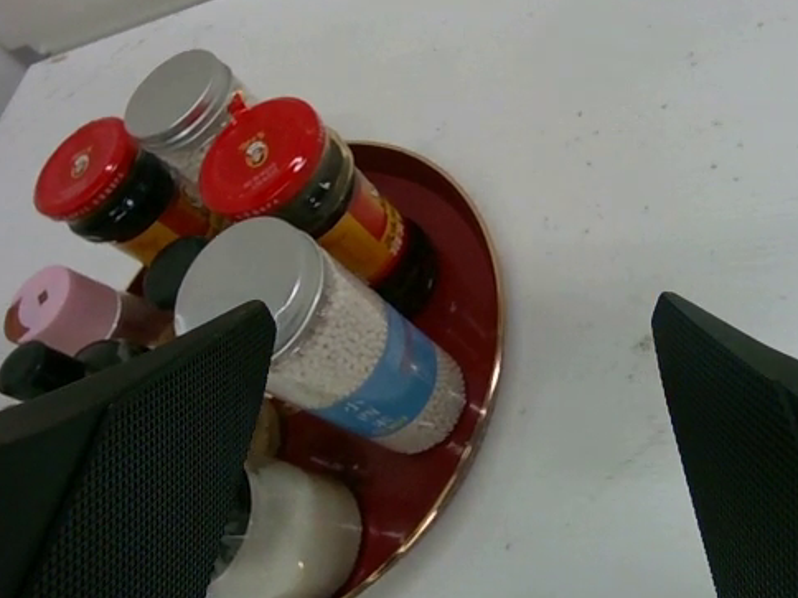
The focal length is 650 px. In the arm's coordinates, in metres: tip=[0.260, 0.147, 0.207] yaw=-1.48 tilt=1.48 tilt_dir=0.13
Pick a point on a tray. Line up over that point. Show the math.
Tray: pixel (404, 493)
Going straight down, the gripper lands at: (639, 487)
Offset right in the picture ≈ -0.117 m
Offset up in the picture ≈ 0.007 m
Picture right, in the arm's axes = (cos(yaw), sin(yaw)) = (cos(-1.48), sin(-1.48)) = (0.091, -0.996)
Picture up, in the arm's axes = (-sin(yaw), cos(yaw)) = (0.996, 0.091)
Move = offset right · picture right + offset up · picture up = -0.117 · (0.091, -0.996) + 0.007 · (0.996, 0.091) = (-0.004, 0.117) m
Target = tip + move = (0.260, 0.147) + (-0.004, 0.117) = (0.256, 0.264) m
Length of the move = √((-0.004)² + 0.117²) = 0.117 m
Lined up before moving (within 0.02 m)? 0.117 ≥ 0.02, so no
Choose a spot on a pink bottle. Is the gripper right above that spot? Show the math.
Pink bottle: pixel (68, 312)
Going straight down, the gripper lands at: (639, 487)
Offset right in the picture ≈ -0.266 m
Offset up in the picture ≈ 0.090 m
Picture right, in the arm's axes = (cos(yaw), sin(yaw)) = (cos(-1.48), sin(-1.48)) = (0.091, -0.996)
Picture up, in the arm's axes = (-sin(yaw), cos(yaw)) = (0.996, 0.091)
Move = offset right · picture right + offset up · picture up = -0.266 · (0.091, -0.996) + 0.090 · (0.996, 0.091) = (0.065, 0.273) m
Target = tip + move = (0.260, 0.147) + (0.065, 0.273) = (0.325, 0.420) m
Length of the move = √(0.065² + 0.273²) = 0.281 m
Lined up (within 0.02 m)? 0.281 ≥ 0.02, so no
